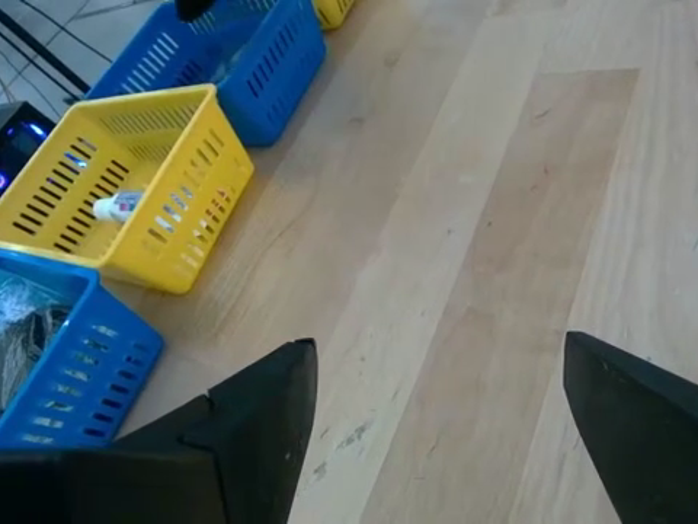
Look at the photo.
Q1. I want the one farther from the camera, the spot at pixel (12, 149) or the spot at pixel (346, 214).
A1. spot at pixel (12, 149)

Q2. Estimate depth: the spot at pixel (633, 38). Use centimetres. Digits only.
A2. 22

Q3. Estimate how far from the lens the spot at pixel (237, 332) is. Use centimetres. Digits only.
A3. 25

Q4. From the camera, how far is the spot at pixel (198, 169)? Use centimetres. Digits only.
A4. 27

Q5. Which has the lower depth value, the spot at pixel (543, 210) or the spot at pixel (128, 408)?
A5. spot at pixel (543, 210)

